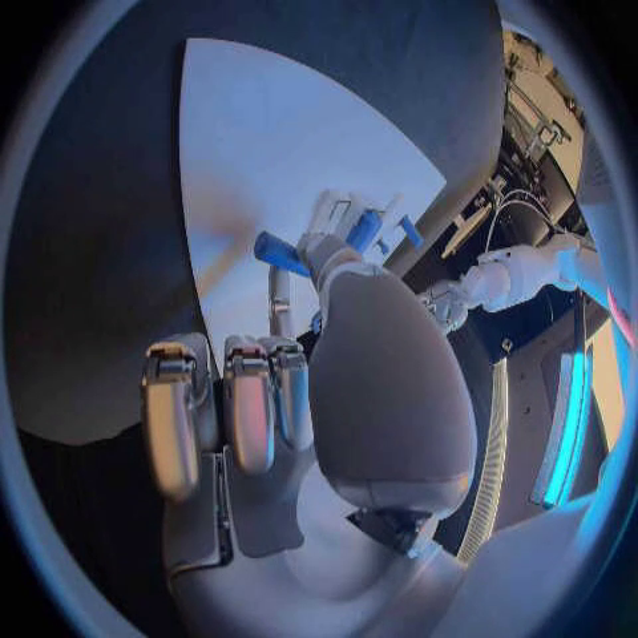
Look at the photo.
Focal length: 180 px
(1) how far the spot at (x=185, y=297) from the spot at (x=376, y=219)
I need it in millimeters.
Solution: about 197mm
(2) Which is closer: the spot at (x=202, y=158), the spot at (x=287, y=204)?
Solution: the spot at (x=202, y=158)
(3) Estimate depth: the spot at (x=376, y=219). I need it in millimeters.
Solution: about 171mm
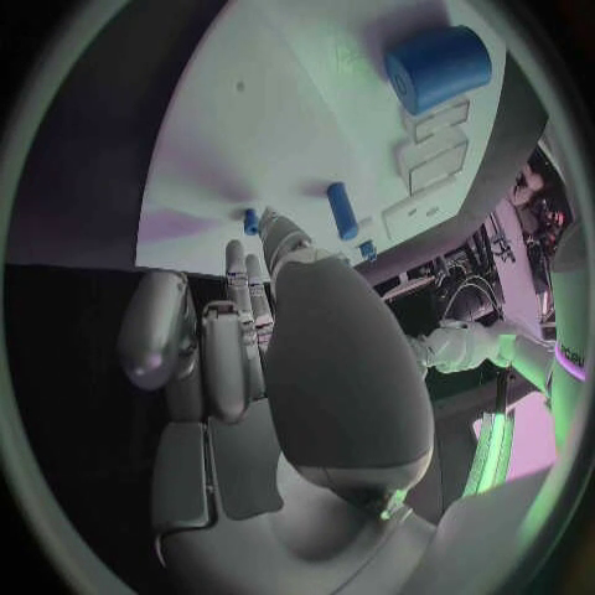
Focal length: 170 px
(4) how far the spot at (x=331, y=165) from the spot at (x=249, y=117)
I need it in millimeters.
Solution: about 71mm
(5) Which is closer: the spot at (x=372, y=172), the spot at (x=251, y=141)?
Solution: the spot at (x=251, y=141)
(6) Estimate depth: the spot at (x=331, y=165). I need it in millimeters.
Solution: about 115mm
